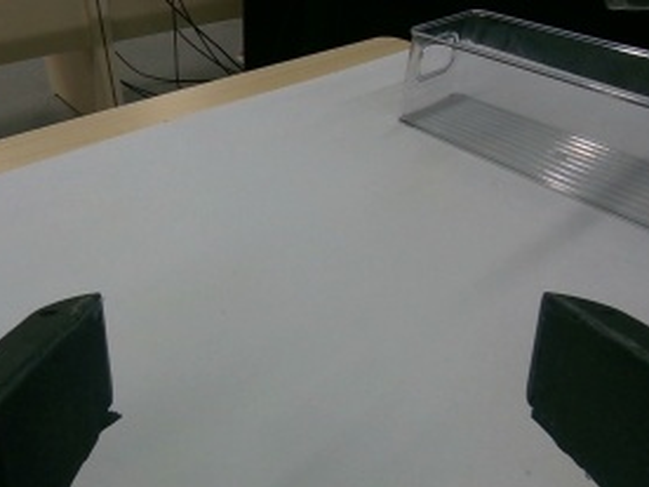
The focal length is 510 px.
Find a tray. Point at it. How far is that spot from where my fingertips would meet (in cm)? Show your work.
Where the fingertips would meet: at (323, 316), depth ~ 11.4 cm
Tray: at (638, 128), depth ~ 35.3 cm
Ahead = object depth - fingertip depth = 35.3 - 11.4 = 23.9 cm
Right of the fingertips ~ 24.0 cm
Down from the fingertips ~ -11.5 cm
Distance = sqrt(ahead**2 + right**2 + down**2) = sqrt(23.9**2 + 24.0**2 + (-11.5)**2) = 35.8 cm
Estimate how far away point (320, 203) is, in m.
0.347
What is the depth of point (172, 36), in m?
1.944
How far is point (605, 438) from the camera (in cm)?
8.1
